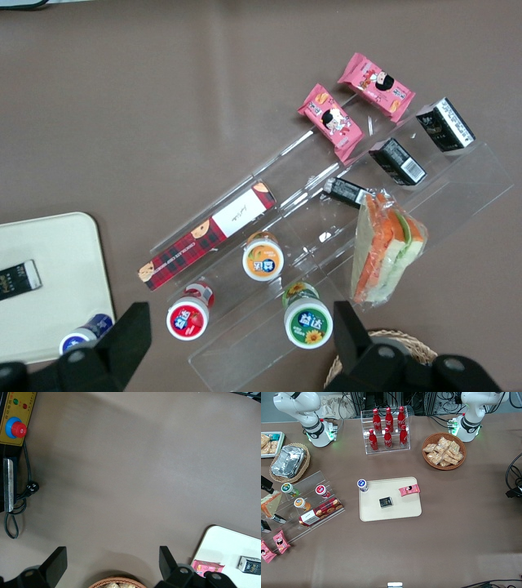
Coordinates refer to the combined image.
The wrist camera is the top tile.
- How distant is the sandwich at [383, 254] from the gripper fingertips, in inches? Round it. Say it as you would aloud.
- nine inches
